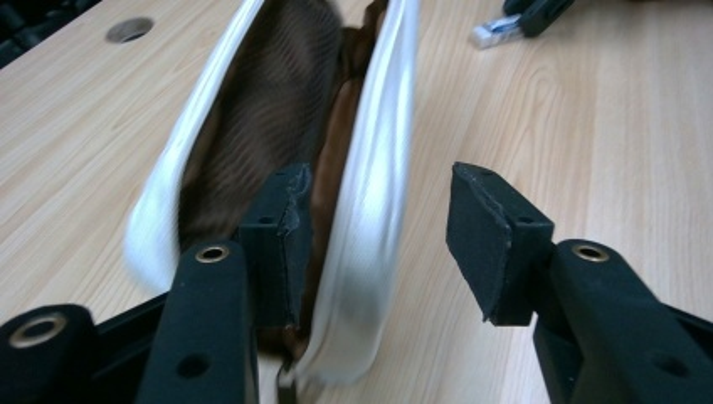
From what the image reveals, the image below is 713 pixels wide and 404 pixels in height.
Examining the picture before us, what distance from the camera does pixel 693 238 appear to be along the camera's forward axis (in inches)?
7.40

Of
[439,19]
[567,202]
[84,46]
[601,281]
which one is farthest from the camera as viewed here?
[84,46]

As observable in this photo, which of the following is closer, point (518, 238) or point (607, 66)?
point (518, 238)

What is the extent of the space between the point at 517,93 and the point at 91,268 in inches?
11.84

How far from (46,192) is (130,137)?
0.216 feet

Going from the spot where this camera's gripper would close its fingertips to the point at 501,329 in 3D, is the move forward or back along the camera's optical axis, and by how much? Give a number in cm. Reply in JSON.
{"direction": "forward", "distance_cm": 6.4}

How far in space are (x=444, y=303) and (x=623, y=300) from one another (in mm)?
124

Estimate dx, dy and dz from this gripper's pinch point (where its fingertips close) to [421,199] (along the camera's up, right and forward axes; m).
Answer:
(-0.003, 0.034, 0.110)

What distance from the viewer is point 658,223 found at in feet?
0.638

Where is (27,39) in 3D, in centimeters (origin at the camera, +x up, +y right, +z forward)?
(68.2, -137.9, 152.3)

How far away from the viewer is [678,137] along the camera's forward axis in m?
0.227

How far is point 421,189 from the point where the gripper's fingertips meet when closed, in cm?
12.0

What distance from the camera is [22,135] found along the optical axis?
28.9 centimetres

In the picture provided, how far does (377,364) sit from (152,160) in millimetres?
209

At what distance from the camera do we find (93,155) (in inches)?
10.55

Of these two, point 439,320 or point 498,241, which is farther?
point 439,320

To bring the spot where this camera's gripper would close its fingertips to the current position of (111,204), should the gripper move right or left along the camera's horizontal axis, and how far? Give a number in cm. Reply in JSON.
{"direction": "left", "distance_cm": 16.6}

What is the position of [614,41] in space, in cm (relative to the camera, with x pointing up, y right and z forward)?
(12.9, 20.6, 29.0)

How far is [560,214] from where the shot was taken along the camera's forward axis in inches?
8.00

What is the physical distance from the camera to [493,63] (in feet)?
0.943

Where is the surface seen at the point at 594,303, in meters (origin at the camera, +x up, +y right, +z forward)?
(-0.017, 0.040, 0.061)

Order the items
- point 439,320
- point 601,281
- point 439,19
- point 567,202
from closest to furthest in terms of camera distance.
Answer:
point 601,281
point 439,320
point 567,202
point 439,19

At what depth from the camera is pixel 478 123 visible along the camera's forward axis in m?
0.250

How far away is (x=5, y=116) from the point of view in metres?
0.306

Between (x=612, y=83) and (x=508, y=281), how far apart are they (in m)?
0.257

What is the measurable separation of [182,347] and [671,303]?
0.694 ft
